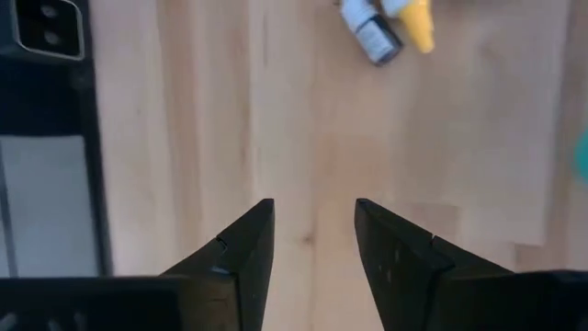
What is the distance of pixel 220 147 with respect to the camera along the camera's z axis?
0.221 m

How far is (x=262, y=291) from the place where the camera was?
0.277 ft

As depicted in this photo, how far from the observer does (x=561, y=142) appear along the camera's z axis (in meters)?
0.159

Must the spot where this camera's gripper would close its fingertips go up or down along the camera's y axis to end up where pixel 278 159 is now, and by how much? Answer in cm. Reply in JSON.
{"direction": "up", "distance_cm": 2.3}

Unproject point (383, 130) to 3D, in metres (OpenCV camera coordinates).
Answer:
(0.056, -0.022, 0.186)

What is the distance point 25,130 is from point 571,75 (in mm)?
417

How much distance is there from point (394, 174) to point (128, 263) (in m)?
0.237

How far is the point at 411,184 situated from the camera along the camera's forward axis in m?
0.185

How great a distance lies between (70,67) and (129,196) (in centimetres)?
11.8

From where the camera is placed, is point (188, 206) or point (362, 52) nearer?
point (362, 52)

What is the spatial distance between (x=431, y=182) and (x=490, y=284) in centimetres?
14.4

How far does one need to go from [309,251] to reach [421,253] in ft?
0.486

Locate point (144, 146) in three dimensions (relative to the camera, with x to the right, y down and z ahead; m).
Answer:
(-0.120, -0.016, 0.241)

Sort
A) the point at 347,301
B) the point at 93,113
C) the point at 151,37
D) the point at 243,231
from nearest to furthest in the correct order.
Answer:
the point at 243,231, the point at 347,301, the point at 151,37, the point at 93,113

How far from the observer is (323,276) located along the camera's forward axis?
0.688 feet

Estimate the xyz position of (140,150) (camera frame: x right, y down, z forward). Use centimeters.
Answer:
(-12.5, -1.3, 24.3)

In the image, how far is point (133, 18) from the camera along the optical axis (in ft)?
0.753

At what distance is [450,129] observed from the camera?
17.5cm

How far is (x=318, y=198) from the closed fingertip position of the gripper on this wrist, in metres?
0.095

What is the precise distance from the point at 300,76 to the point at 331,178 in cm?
7.0

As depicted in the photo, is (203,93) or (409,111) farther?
(203,93)

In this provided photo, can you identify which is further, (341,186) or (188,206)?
(188,206)

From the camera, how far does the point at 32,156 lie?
0.920ft

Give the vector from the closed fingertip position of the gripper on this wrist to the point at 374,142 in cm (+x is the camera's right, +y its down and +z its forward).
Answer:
(4.1, -3.3, 7.9)

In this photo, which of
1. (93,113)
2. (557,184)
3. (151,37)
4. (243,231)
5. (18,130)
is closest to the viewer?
(243,231)

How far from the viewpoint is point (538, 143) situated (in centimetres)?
16.3

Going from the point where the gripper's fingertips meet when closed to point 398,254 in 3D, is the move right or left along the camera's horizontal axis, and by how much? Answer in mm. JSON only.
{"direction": "right", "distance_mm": 17}
